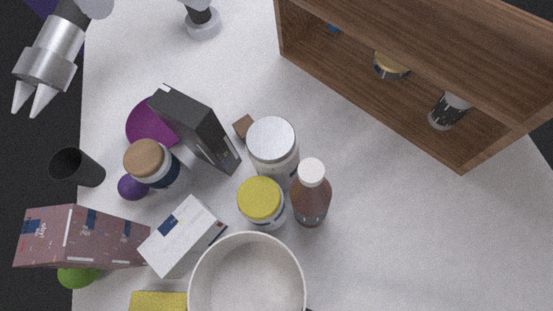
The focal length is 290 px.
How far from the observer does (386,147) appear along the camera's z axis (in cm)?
56.2

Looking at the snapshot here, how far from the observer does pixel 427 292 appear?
0.46 m

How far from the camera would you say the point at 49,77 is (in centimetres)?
47.9

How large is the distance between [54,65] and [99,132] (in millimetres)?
194

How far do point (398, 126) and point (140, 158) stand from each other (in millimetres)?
474

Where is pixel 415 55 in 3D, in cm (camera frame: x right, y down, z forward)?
(20.4, -14.8, 42.0)

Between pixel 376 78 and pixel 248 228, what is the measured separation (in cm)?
40.9

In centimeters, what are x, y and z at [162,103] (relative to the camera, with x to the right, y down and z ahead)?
(-16.4, -7.4, 41.0)

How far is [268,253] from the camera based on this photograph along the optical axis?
0.50 metres

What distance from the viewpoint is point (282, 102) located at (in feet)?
2.06

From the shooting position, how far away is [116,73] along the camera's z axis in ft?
2.33

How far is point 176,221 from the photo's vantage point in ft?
1.55

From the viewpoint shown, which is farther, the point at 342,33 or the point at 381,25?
the point at 342,33

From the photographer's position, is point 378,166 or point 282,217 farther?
point 378,166

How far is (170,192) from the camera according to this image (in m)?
0.54

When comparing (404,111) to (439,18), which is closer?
(439,18)

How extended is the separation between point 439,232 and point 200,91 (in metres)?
0.56
